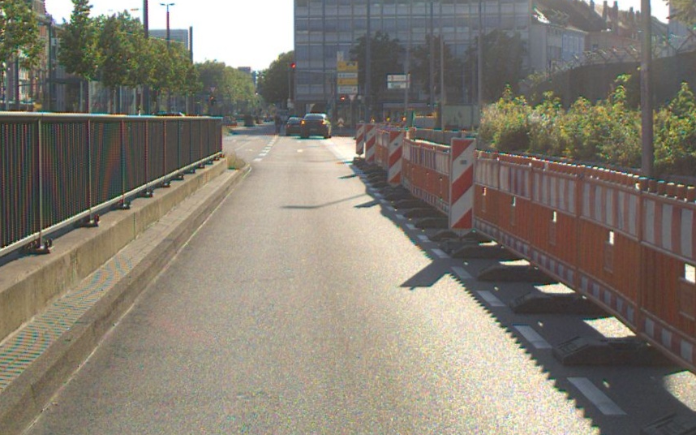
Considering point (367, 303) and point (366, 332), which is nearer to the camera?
point (366, 332)

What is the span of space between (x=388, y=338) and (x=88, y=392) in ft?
8.25

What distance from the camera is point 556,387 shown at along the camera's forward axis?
24.8ft

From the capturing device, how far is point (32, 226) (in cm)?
953

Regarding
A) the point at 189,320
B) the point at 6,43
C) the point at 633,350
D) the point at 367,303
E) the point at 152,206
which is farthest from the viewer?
the point at 6,43

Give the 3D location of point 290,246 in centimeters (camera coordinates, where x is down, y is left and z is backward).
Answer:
(32, 69, -1559)

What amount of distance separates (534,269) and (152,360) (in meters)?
5.44

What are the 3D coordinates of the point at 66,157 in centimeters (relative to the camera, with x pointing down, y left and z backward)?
(-48, 237, -1099)

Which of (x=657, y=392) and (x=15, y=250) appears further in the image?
(x=15, y=250)

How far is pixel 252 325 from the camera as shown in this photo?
383 inches

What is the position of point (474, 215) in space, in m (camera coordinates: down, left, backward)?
(-0.03, -1.51, -15.62)

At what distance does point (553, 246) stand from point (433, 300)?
5.11ft

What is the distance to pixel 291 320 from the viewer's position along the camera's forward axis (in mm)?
9807

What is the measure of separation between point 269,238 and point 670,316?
9167 mm

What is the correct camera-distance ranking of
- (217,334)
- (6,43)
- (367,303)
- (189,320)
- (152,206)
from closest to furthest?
(217,334) < (189,320) < (367,303) < (152,206) < (6,43)

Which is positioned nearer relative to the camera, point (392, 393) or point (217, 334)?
point (392, 393)

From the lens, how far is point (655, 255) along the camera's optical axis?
8335 millimetres

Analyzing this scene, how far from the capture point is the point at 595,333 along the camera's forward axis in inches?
339

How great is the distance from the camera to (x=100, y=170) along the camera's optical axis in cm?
1296

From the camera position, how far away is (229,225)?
60.7 feet

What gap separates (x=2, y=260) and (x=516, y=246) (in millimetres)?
6256

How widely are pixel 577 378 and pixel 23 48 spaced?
33.8m

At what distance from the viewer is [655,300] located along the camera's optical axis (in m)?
8.27
